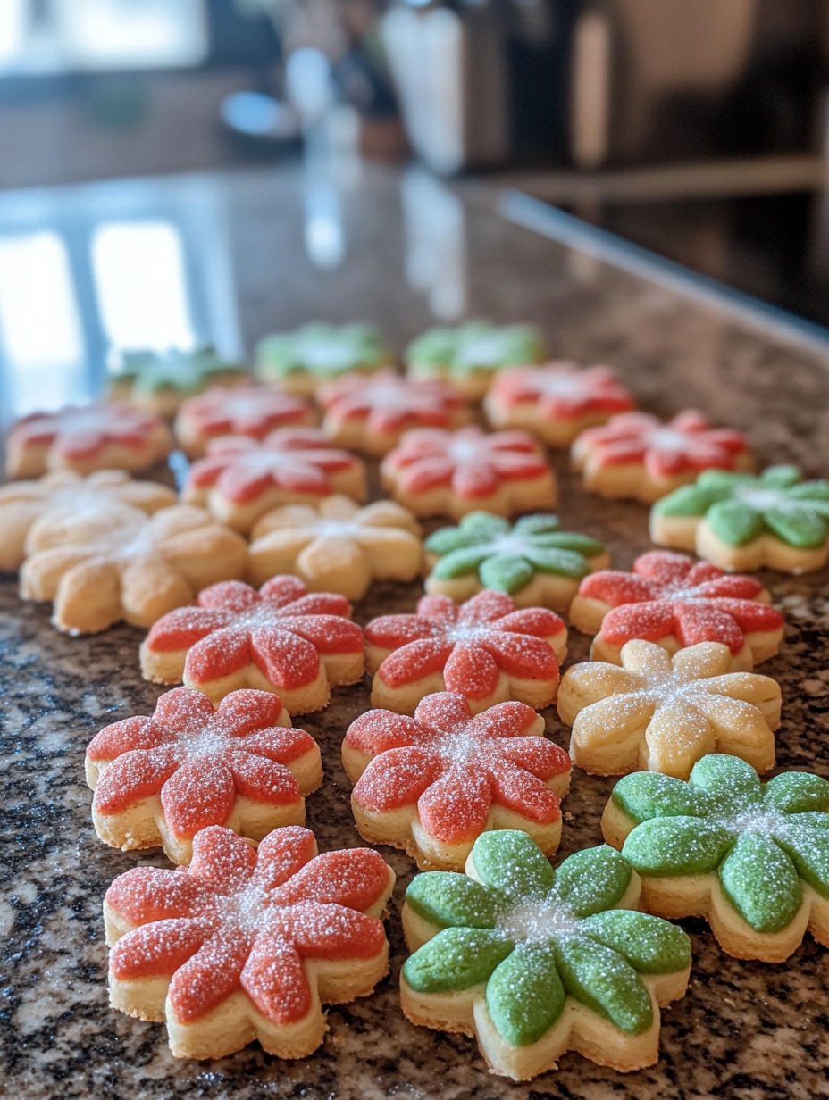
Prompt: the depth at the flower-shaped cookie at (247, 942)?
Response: 35.7 cm

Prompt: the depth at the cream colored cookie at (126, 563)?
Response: 50.2 cm

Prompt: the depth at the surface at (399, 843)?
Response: 39.9 cm

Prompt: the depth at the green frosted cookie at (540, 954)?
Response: 35.3 cm

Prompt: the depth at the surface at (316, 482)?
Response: 55.2 cm

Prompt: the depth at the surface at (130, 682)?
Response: 46.6 cm

